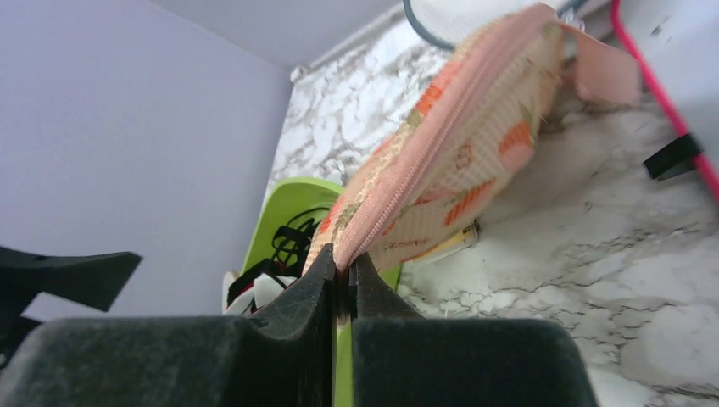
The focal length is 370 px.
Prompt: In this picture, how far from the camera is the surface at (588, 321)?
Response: 10.0 inches

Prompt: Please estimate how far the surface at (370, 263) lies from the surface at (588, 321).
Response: 8.5 inches

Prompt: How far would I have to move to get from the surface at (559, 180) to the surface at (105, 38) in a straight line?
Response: 30.6 inches

